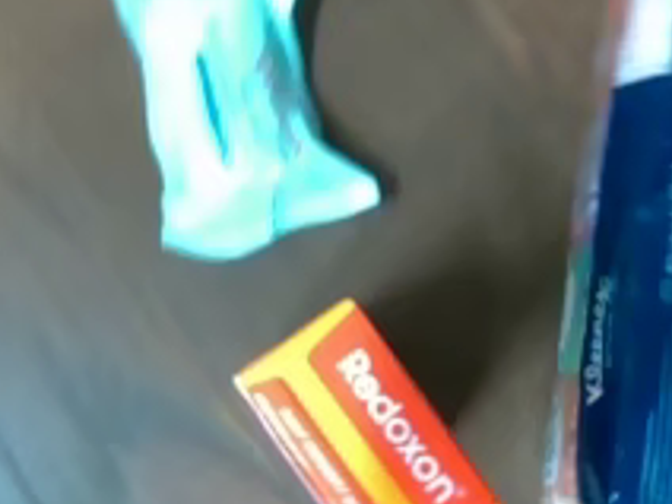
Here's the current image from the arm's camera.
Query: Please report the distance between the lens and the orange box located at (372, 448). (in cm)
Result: 26.1 cm
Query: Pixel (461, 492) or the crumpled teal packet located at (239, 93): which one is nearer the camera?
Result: Pixel (461, 492)
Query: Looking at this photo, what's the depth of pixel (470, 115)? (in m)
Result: 0.426 m
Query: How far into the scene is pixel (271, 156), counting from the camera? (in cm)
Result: 37.8 cm
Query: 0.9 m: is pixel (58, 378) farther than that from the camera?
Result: No
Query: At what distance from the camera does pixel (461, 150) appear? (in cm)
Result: 42.4 cm
